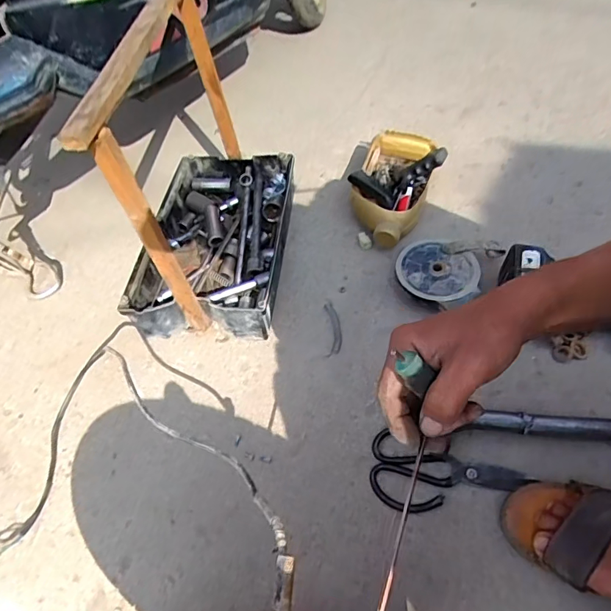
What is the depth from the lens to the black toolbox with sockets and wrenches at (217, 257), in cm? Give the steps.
Edges: (261, 155), (261, 339)
Actual size across the view ≈ 31.5 cm
Apparent size = 339 − 155 = 184 px
Focal length ≈ 450 px
Depth = focal length × actual size / apparent size = 450 × 31.5 / 184 = 77.0 cm
